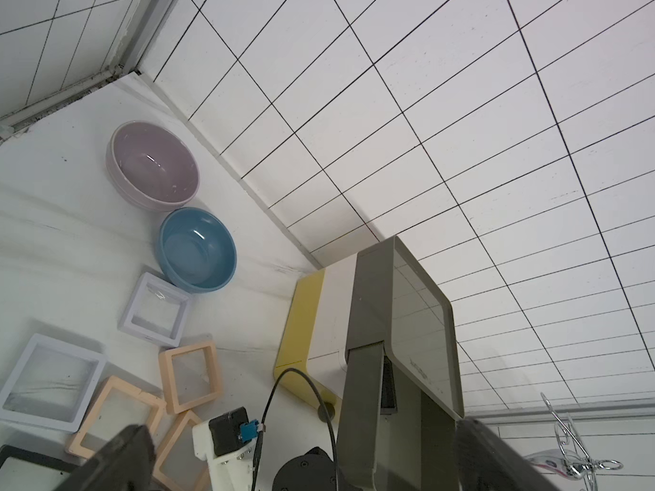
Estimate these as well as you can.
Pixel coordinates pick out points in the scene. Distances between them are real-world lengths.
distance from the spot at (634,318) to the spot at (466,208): 390 millimetres
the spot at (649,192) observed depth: 522 millimetres
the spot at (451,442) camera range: 470 millimetres
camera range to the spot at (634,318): 667 millimetres
